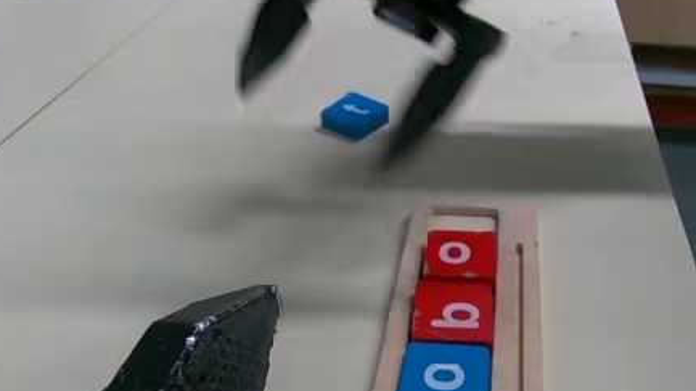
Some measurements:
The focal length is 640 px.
the blue tile at pixel column 354, row 116 real width (centimetres): 4
point-to-point distance the wooden tray at pixel column 532, row 359–the blue tile at pixel column 354, row 116 (centimetres): 20
nearest pick (the wooden tray at pixel column 532, row 359, the blue tile at pixel column 354, row 116): wooden tray
